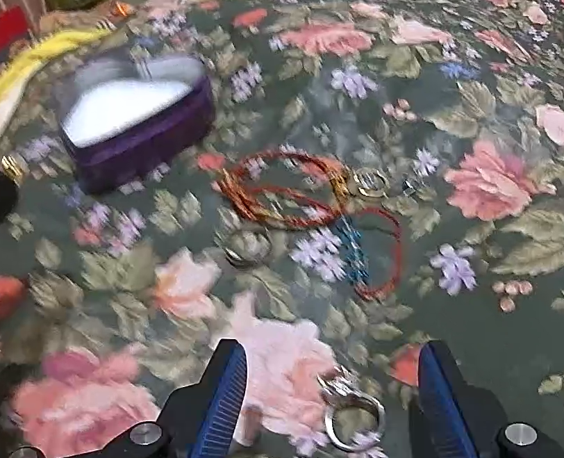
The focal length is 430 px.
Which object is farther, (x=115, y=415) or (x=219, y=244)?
(x=219, y=244)

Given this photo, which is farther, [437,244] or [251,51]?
[251,51]

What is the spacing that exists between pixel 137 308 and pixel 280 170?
0.106 metres

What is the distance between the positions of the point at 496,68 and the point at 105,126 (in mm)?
244

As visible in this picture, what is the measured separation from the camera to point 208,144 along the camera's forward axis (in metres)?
0.253

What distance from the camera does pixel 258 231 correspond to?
0.652 ft

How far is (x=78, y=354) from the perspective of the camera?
0.513 ft

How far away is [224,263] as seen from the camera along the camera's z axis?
189 millimetres

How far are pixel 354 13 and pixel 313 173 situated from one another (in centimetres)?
17.0

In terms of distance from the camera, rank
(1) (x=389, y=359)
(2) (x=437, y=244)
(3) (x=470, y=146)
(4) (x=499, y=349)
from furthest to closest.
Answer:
(3) (x=470, y=146) > (2) (x=437, y=244) > (1) (x=389, y=359) > (4) (x=499, y=349)

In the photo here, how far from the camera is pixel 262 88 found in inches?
10.54

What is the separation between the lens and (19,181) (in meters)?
0.230

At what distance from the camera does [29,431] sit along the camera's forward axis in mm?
132

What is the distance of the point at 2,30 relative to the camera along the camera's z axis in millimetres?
936

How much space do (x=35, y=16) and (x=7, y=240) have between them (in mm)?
1807

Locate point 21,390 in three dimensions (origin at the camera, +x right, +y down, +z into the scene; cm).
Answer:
(-10.9, 6.4, 14.4)

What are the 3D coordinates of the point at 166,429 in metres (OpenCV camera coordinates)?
(-0.024, 0.039, 0.076)

